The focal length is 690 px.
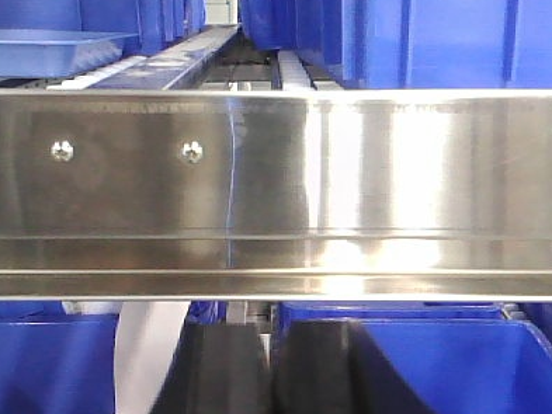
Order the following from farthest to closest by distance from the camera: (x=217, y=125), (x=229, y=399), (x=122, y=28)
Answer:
(x=122, y=28) → (x=217, y=125) → (x=229, y=399)

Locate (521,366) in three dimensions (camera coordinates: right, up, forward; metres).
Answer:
(0.326, -0.212, 0.937)

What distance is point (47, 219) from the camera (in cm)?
32.9

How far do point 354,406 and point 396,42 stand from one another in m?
0.355

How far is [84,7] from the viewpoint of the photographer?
2.574 feet

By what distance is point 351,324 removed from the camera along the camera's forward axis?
11.1 cm

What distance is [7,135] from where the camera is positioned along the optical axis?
31.5 centimetres

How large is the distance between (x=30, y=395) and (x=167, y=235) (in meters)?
0.763

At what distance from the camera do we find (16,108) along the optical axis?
1.020ft

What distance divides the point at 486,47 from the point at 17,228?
285mm

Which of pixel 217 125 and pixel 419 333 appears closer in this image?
pixel 217 125

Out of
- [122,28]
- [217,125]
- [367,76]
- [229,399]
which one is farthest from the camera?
[122,28]

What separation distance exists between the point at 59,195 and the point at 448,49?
0.795 feet

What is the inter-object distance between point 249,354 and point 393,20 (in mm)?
348

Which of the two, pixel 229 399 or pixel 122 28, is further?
pixel 122 28

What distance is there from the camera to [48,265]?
338 mm

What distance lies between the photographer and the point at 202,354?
10.3 cm

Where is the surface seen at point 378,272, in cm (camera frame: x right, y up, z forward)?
(4.9, -3.2, 33.5)

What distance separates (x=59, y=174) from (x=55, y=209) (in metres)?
0.018

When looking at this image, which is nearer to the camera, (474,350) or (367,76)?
(367,76)

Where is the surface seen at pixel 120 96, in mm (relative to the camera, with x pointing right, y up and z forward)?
(-70, 50, 308)

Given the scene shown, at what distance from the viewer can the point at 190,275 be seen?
338mm

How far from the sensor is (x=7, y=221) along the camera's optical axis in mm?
329
